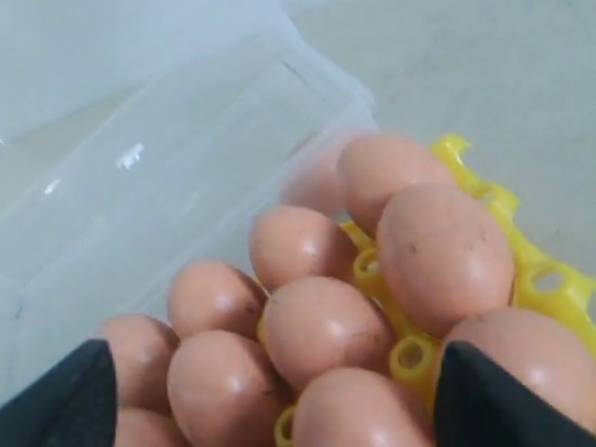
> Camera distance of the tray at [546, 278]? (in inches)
Its depth is about 7.8 inches.
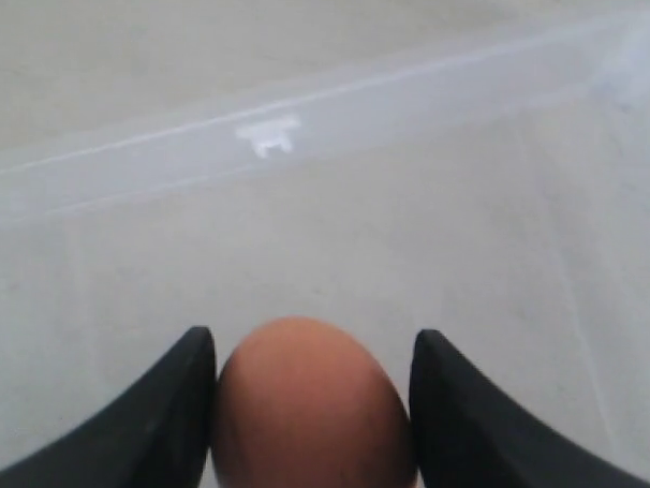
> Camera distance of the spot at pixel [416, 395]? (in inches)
Its depth is about 4.5 inches.
